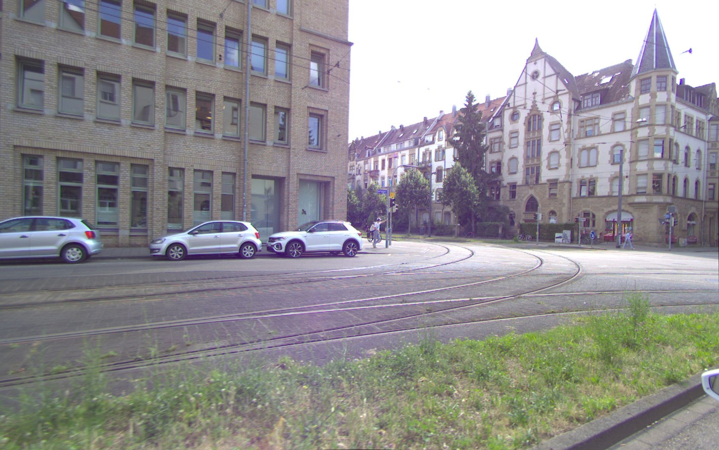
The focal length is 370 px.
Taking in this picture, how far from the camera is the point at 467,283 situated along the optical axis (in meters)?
9.16

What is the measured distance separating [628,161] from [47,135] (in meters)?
49.3

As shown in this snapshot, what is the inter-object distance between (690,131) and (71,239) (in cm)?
5892

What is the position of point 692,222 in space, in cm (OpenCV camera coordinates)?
(4046, -57, 4511)

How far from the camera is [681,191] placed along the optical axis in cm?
4344

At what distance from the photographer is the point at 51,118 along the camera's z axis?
14.5m

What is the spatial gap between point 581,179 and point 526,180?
6.55m

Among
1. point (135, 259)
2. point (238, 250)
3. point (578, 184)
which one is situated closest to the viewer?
point (135, 259)

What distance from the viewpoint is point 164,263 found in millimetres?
11235

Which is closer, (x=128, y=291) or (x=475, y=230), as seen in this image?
(x=128, y=291)

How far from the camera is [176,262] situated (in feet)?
37.9

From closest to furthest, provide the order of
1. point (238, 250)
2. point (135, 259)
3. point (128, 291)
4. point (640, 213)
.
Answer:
1. point (128, 291)
2. point (135, 259)
3. point (238, 250)
4. point (640, 213)

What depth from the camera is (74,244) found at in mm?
11386

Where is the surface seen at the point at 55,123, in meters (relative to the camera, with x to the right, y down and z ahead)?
(-12.09, -3.96, 14.53)

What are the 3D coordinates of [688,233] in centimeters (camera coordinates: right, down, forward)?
(3946, 72, 4453)

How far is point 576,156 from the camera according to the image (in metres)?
46.0

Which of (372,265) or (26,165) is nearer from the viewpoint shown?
(372,265)

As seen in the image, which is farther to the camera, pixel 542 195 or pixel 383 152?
pixel 383 152

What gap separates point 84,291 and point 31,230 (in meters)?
5.96

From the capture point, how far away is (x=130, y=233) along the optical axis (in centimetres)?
1610

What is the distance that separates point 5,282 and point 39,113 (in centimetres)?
1003

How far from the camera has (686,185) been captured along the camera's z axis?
43738mm

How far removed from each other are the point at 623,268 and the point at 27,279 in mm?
17666
